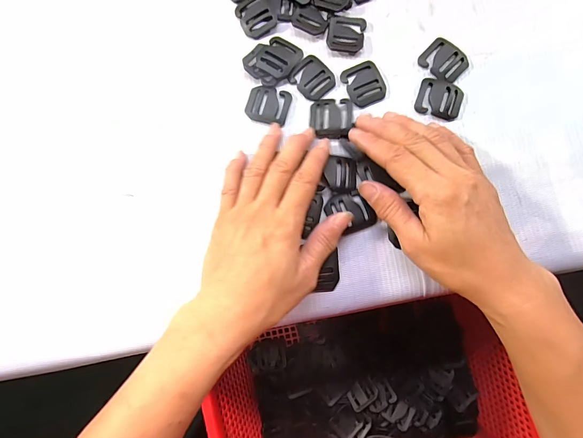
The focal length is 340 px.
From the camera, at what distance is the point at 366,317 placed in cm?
40.3

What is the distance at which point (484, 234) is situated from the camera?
0.664 ft

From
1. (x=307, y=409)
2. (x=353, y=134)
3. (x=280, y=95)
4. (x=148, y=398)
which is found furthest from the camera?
(x=307, y=409)

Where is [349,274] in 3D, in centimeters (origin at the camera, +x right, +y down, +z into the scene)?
(4.4, 4.2, 25.3)

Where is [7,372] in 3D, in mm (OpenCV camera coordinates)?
(-292, 158, 344)

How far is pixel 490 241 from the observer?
0.664 ft

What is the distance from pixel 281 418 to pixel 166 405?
235 millimetres

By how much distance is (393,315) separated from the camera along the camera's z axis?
40.3 centimetres

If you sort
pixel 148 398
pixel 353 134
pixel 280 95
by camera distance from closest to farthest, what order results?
1. pixel 148 398
2. pixel 353 134
3. pixel 280 95

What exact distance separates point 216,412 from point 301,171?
24.2 cm

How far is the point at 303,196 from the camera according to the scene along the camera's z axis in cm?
23.4

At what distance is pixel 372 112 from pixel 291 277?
15.2 centimetres

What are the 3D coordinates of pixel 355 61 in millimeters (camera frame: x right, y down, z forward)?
(54, -133, 283)

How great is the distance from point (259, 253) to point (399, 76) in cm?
18.9

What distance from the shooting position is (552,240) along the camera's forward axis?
24.9 centimetres

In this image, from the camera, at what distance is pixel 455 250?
0.204 m

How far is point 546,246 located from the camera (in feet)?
0.817

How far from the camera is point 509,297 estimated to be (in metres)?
0.201

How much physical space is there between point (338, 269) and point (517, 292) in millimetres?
113

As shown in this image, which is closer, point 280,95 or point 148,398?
point 148,398

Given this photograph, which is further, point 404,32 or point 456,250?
point 404,32

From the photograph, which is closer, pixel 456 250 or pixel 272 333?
pixel 456 250

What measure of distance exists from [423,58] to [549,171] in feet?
0.434
